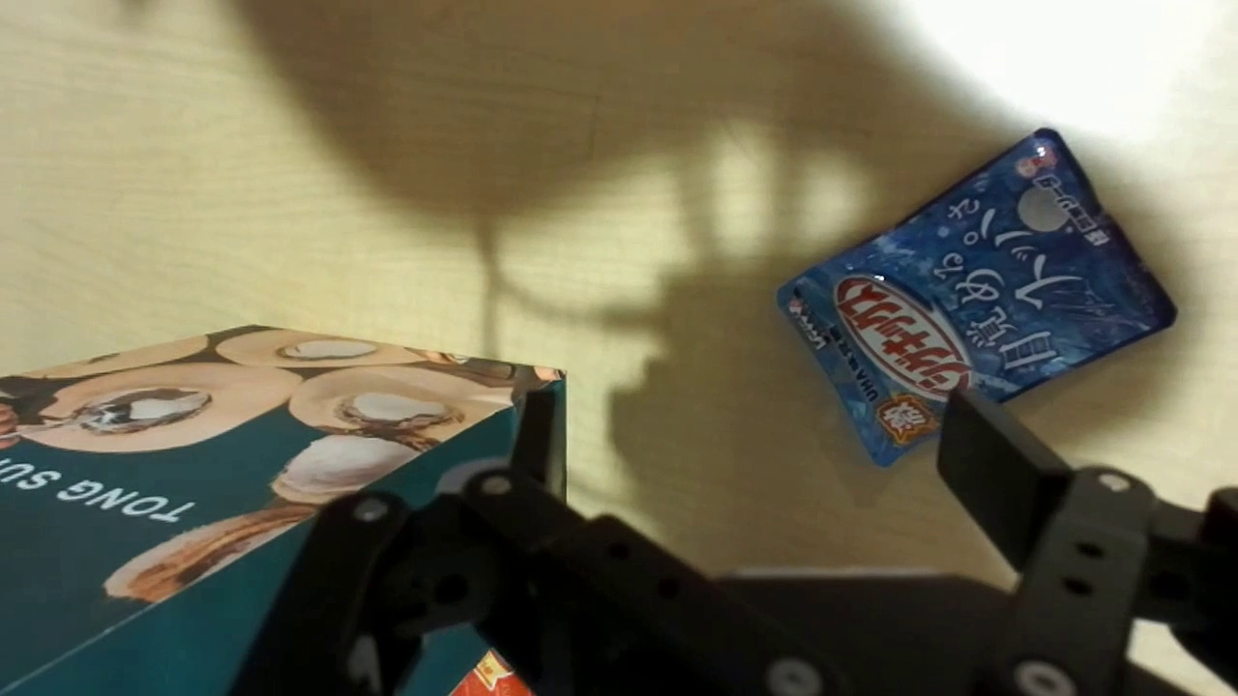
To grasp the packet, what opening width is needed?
3.2 inches
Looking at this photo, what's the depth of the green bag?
7.8 inches
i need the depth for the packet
10.9 inches
